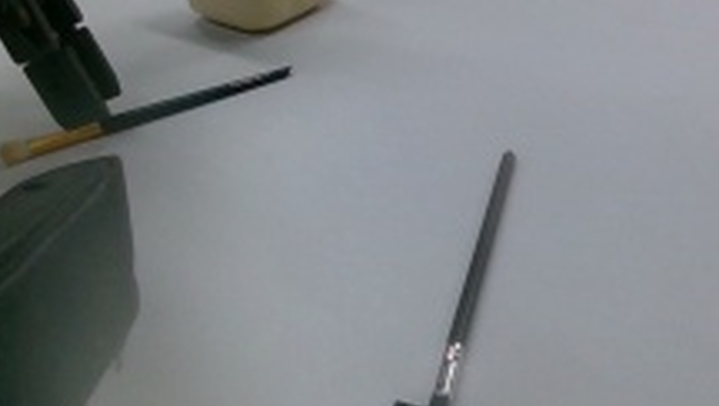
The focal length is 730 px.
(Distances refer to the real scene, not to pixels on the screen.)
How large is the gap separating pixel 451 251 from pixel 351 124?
0.364ft

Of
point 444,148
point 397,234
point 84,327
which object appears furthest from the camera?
point 444,148

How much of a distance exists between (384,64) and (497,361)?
225mm

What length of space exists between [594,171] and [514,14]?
7.04 inches

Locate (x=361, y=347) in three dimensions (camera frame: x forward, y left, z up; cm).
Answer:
(24.6, -0.1, -4.7)

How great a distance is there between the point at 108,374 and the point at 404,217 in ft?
0.400

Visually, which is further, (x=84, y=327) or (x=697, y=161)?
(x=697, y=161)

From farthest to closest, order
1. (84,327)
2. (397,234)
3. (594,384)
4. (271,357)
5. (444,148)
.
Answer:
(444,148)
(397,234)
(271,357)
(594,384)
(84,327)

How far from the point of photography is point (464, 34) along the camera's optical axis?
432 millimetres

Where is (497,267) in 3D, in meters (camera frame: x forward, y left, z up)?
(0.266, -0.051, -0.023)

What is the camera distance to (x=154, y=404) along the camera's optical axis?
241 millimetres

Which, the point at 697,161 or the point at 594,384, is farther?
the point at 697,161

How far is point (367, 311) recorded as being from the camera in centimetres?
25.9

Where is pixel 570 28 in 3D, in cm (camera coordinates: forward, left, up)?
(41.8, -12.7, 10.5)

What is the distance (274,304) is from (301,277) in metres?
0.015

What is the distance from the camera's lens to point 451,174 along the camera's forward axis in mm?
317

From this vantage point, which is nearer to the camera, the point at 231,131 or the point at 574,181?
the point at 574,181

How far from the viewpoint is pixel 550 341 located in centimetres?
23.5

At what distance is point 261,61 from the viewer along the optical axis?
0.438 metres

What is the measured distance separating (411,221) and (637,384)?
0.111 meters

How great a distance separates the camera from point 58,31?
1.207 ft

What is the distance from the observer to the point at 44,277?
7.2cm

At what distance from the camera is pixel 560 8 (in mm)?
444
